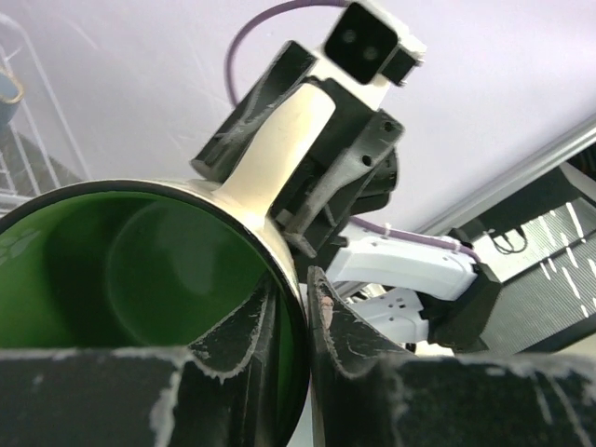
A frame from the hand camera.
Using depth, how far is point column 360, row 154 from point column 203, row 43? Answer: 17.8 inches
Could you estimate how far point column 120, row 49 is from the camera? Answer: 22.7 inches
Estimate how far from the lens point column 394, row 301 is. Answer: 20.1 inches
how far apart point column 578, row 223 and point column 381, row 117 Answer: 187.2 inches
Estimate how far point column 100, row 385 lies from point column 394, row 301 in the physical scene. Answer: 20.0 inches
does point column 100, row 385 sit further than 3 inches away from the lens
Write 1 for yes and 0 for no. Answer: 0
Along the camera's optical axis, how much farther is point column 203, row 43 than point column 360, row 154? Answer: 13.9 inches
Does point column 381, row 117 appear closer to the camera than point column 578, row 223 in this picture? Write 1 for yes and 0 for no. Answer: 1
